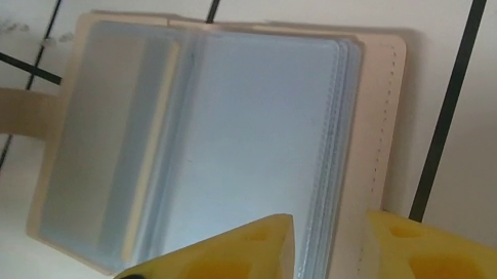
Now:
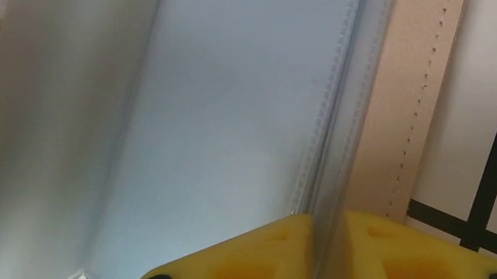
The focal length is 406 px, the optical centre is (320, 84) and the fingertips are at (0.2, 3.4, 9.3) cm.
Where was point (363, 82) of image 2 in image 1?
[347, 119]
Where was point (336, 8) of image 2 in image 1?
[324, 68]
